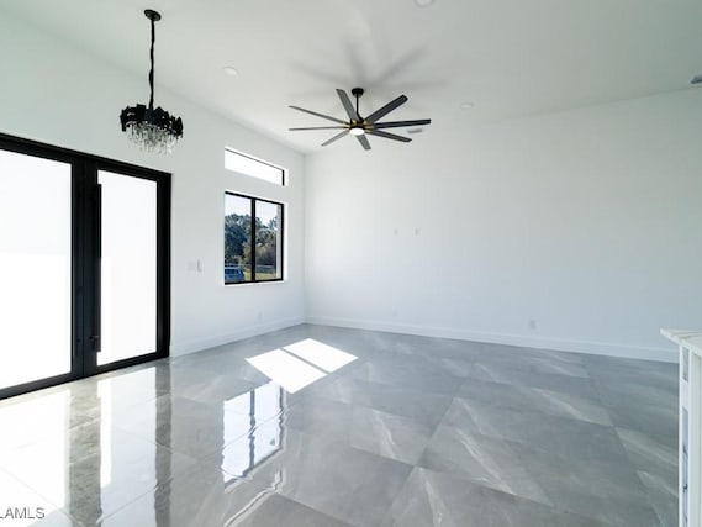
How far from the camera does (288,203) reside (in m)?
6.54

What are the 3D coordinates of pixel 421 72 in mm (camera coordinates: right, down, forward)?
(840, -2276, 3817)

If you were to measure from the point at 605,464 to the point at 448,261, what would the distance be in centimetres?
381

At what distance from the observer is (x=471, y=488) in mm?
1878

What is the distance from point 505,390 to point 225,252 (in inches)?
173

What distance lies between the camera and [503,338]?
207 inches

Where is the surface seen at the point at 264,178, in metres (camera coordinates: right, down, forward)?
(-1.62, -1.60, 6.05)

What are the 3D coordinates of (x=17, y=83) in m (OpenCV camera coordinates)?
(-3.13, -1.69, 3.04)

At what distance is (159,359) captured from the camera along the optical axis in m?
4.31

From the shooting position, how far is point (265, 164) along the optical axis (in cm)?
612

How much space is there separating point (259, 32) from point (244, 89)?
1176mm

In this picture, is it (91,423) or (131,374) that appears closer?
(91,423)

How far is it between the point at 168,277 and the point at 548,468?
4.61 metres

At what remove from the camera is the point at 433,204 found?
578 centimetres

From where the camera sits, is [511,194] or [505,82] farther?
[511,194]

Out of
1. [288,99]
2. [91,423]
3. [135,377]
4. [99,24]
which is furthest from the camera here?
[288,99]

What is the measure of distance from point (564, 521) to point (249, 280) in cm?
517

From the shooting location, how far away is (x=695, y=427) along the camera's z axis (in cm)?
122

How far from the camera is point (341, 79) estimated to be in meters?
3.97

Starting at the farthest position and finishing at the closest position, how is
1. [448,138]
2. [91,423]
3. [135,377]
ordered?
[448,138] → [135,377] → [91,423]

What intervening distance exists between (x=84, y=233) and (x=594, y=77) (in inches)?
247

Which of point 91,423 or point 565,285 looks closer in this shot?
point 91,423

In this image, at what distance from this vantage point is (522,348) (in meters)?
5.01
